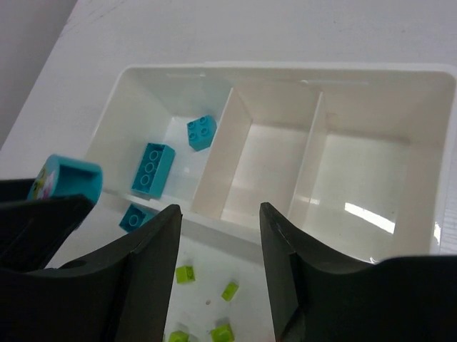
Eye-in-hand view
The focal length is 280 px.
<question>Taking the top-left corner as the origin, which would have the minimum y pixel coordinate, the small teal brick at pixel (137, 216) or the lime green brick at pixel (230, 290)?</question>
<answer>the small teal brick</answer>
<question>A tool is carried from the lime green brick at pixel (230, 290) straight over to the block at pixel (150, 181). Does it head right or left in the picture?</question>
<answer>left</answer>
<question>Which of the two gets the smaller horizontal pixel coordinate, the lime green brick at pixel (230, 290) or the block at pixel (150, 181)?</question>
<answer>the block</answer>
